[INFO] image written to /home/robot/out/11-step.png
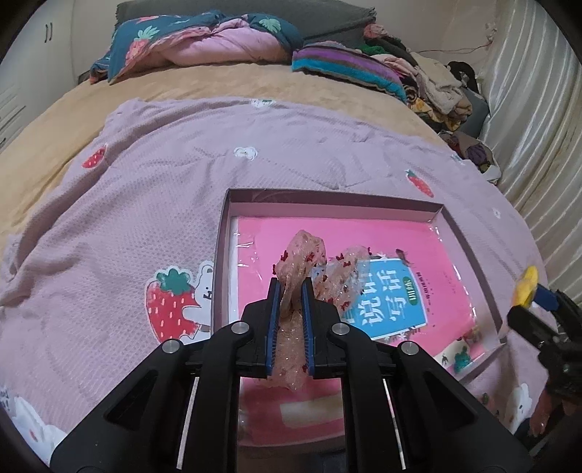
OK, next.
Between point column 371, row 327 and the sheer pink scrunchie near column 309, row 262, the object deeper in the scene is point column 371, row 327.
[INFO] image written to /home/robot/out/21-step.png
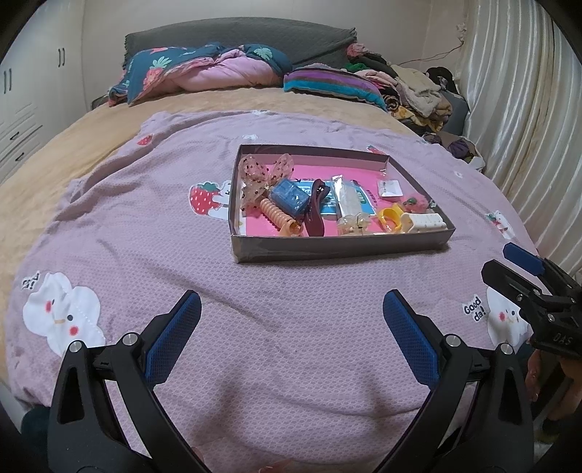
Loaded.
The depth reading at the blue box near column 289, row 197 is 0.272m.
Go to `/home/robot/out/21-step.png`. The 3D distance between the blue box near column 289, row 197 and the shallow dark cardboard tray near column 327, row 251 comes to 0.084m.
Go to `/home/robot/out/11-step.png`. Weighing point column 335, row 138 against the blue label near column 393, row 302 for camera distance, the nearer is the blue label near column 393, row 302.
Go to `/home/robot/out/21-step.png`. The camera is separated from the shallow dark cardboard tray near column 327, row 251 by 0.234m.
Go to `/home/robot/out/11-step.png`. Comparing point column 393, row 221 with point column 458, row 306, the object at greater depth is point column 393, row 221.
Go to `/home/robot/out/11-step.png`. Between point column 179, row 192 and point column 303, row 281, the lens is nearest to point column 303, row 281.
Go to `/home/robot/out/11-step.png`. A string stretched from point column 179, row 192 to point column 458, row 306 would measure 0.364m.
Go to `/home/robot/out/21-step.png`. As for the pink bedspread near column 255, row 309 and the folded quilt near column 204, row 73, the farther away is the folded quilt.
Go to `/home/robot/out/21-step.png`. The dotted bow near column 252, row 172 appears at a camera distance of 0.299m.
